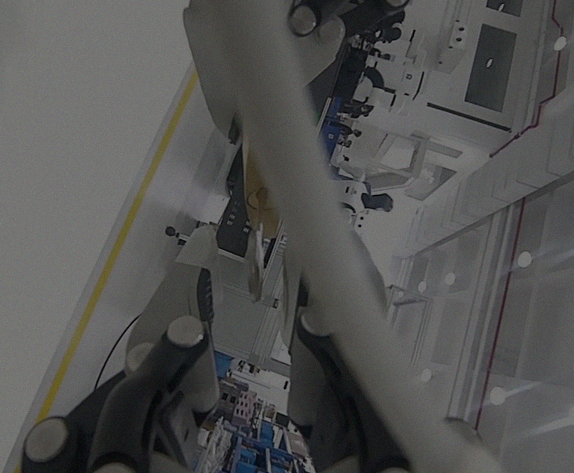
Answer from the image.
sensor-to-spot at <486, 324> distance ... 542.8 centimeters
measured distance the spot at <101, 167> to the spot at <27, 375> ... 23.8 centimeters
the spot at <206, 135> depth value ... 277.8 centimeters
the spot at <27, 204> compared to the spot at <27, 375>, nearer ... the spot at <27, 204>
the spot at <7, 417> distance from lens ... 37.5 centimeters
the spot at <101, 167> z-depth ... 40.4 centimeters
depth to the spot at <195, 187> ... 291.8 centimeters
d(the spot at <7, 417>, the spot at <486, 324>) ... 597.1 centimeters
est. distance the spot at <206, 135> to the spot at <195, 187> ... 40.0 centimeters
